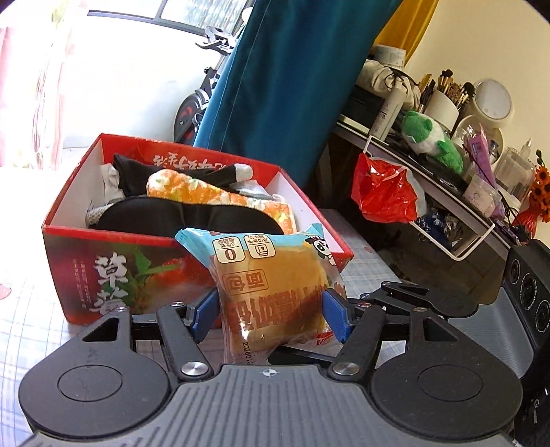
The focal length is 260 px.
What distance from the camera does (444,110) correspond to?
0.670 meters

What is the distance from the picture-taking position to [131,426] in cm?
3.6

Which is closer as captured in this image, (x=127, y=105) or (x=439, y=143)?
(x=439, y=143)

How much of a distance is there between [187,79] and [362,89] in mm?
1660

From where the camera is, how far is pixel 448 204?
0.475 metres

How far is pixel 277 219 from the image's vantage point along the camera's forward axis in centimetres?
34.1

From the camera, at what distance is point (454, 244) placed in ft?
1.735

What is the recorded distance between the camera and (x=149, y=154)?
1.125ft

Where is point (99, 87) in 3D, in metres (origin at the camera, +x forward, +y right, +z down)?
(1.341, -1.245, -1.054)

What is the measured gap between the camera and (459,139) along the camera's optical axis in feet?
2.088

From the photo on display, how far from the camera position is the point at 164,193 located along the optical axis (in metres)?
0.256

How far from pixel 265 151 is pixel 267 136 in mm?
37

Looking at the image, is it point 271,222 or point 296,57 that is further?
point 296,57

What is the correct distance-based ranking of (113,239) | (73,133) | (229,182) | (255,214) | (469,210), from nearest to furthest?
(113,239), (255,214), (229,182), (469,210), (73,133)

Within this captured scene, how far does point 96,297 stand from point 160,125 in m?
2.058

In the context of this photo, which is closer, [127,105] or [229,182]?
[229,182]

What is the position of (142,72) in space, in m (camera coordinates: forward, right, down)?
(1.490, -0.962, -1.200)

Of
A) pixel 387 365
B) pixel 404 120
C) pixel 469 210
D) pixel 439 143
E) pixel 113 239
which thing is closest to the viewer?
pixel 387 365

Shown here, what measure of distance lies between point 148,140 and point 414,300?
381mm

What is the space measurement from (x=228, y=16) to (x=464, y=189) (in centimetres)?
226.5

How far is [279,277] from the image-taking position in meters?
0.149

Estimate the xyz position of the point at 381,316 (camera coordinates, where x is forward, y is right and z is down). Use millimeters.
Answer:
(90, 43, 33)

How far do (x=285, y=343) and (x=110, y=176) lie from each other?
11.67 inches
